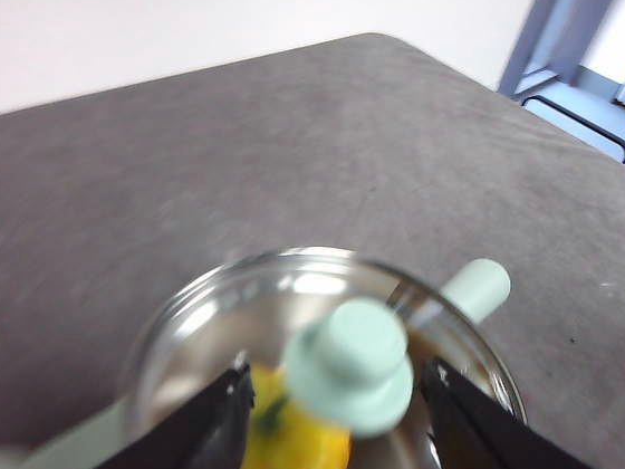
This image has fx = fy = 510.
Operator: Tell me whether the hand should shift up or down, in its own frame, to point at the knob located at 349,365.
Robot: down
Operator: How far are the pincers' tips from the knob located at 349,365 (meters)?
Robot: 0.047
